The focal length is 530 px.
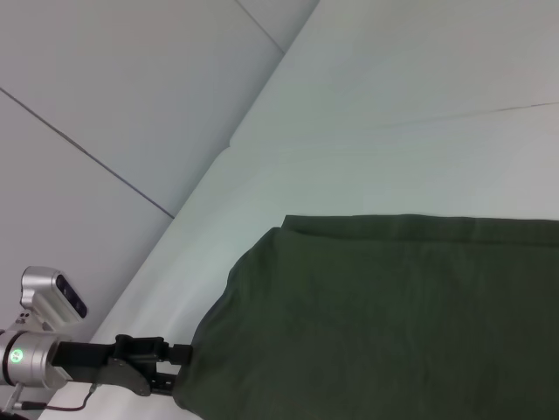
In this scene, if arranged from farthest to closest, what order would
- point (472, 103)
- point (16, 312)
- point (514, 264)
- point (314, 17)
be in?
point (314, 17) > point (16, 312) > point (472, 103) > point (514, 264)

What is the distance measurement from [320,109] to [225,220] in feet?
0.679

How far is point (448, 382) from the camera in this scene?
34.9cm

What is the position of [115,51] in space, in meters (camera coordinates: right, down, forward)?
(-0.273, -0.259, 0.862)

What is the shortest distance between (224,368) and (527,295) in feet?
0.997

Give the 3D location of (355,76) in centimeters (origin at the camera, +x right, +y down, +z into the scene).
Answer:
(9.7, -18.4, 72.4)

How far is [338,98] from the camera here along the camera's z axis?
72.3 centimetres

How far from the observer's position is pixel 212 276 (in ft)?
2.231

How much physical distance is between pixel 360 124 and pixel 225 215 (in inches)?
9.60

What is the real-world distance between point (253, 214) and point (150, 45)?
0.384m

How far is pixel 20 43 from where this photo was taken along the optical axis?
787 millimetres

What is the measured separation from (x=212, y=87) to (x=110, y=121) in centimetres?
19.3

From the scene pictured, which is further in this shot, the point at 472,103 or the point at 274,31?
the point at 274,31

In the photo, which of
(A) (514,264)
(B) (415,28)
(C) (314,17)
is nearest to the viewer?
(A) (514,264)

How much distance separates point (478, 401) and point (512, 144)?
0.700 ft

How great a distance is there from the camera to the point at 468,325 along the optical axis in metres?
0.364

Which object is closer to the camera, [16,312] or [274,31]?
[16,312]

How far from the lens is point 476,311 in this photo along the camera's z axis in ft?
1.201

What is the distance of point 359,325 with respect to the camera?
0.436 metres

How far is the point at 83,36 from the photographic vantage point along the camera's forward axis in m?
0.834

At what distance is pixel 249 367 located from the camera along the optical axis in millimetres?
505

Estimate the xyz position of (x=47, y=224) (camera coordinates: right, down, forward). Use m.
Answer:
(-0.368, 0.020, 0.828)

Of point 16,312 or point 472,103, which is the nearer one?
point 472,103
